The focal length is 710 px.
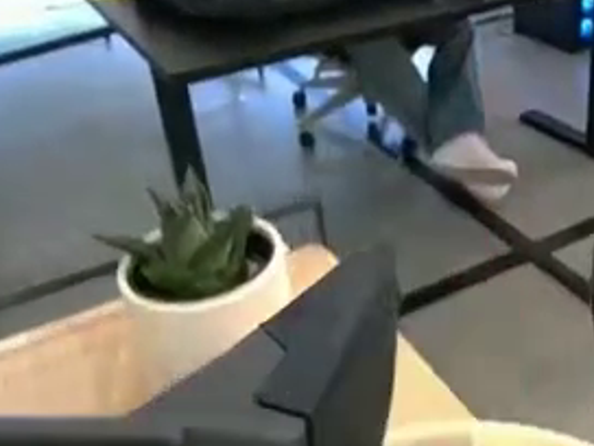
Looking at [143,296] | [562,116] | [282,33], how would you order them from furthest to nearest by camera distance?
[562,116] → [282,33] → [143,296]

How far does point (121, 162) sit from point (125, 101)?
0.552 meters

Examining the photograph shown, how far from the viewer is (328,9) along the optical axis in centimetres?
147.6

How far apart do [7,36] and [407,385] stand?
3315 mm

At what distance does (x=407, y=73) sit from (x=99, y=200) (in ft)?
3.560

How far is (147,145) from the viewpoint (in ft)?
9.127

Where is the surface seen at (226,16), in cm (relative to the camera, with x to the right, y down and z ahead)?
(-13.5, -40.8, 142.2)

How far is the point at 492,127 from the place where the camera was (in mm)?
2570

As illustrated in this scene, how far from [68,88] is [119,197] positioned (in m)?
1.070

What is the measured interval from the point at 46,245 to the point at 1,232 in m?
0.197

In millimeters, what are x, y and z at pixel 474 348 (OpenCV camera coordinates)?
(428, 302, 1682)

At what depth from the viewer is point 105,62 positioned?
3.581 m

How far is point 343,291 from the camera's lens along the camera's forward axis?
0.283 feet

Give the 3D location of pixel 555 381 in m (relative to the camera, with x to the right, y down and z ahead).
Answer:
(0.584, 0.361, 1.555)

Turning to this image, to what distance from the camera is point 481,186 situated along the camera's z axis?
213.7 cm

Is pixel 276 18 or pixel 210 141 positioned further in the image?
pixel 210 141

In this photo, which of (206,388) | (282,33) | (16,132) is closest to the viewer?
(206,388)

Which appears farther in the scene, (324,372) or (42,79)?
(42,79)

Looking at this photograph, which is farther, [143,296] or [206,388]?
[143,296]

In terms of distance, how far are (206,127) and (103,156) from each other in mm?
381

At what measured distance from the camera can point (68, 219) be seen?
94.42 inches

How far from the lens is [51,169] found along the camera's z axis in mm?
2698

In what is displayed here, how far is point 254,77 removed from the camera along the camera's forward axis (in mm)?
3191
